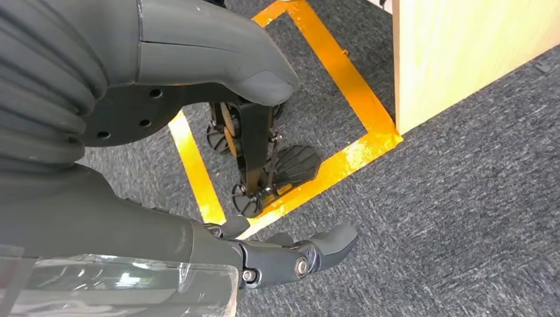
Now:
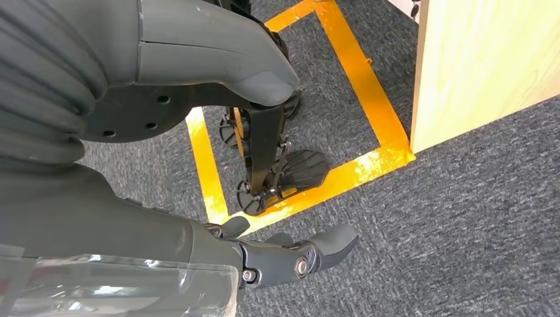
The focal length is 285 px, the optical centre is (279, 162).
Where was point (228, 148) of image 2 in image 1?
[218, 154]
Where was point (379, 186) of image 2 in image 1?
[371, 171]
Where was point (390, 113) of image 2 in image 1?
[373, 100]
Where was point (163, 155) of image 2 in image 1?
[152, 171]
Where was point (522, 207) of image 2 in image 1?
[509, 171]
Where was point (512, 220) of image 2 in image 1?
[502, 186]
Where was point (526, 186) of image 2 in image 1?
[510, 152]
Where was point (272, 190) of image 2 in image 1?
[267, 189]
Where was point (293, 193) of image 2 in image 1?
[289, 189]
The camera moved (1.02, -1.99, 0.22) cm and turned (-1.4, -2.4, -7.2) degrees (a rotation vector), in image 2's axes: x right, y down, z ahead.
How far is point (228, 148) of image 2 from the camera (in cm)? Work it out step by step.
Match in image 1: (218, 154)
Lens distortion: small
Without the rotation = (218, 154) rotated by (1.4, 2.4, 7.2) degrees = (232, 140)
Parallax in y = 140 - 148 = -8 px, too small to triangulate
Depth by eye ≈ 77.4 cm
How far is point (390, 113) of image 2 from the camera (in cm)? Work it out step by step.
Match in image 1: (373, 100)
Lens distortion: small
Without the rotation = (373, 100) rotated by (1.4, 2.4, 7.2) degrees = (395, 105)
Parallax in y = 105 - 113 = -8 px, too small to triangulate
Depth by eye ≈ 63.3 cm
